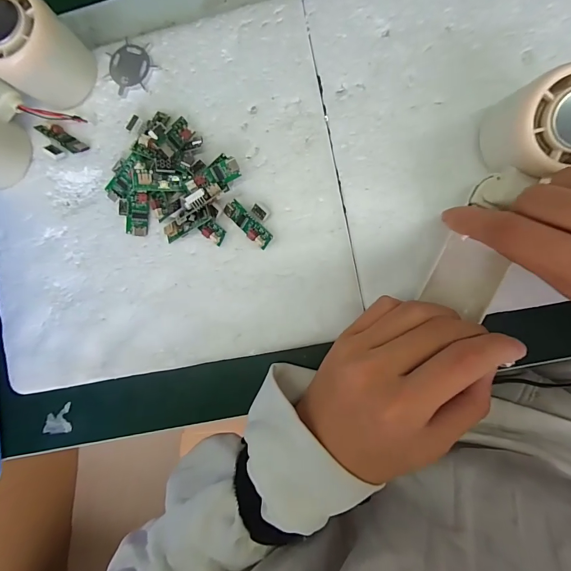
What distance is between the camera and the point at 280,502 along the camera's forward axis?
0.724 feet

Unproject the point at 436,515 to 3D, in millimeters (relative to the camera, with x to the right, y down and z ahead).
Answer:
(109, 165, 264)

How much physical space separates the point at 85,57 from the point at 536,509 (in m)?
0.445

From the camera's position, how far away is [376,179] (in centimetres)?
24.0

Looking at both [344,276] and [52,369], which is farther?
[52,369]

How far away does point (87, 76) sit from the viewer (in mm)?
255

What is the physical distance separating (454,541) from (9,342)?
351 mm

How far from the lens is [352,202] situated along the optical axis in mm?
246

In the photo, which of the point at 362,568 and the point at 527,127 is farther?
the point at 362,568

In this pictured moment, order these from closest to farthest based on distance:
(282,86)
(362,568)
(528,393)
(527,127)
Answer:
1. (527,127)
2. (362,568)
3. (282,86)
4. (528,393)

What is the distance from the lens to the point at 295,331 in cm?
25.1

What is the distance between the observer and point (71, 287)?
0.270 m

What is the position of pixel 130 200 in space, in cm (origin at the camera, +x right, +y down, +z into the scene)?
(-11.0, -6.2, 25.1)

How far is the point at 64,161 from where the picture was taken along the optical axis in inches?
10.38

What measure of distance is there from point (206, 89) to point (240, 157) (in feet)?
0.189

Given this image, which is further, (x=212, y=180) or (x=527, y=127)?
(x=212, y=180)

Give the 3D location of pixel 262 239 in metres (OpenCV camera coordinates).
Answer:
(-0.015, -0.033, 0.240)

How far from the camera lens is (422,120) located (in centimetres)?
23.5

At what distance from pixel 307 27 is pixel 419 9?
0.256 ft

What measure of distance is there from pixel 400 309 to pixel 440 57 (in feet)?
0.581

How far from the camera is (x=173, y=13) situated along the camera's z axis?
0.267m

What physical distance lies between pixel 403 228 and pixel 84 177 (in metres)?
0.240

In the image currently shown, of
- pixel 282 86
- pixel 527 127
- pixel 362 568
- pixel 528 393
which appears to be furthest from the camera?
pixel 528 393
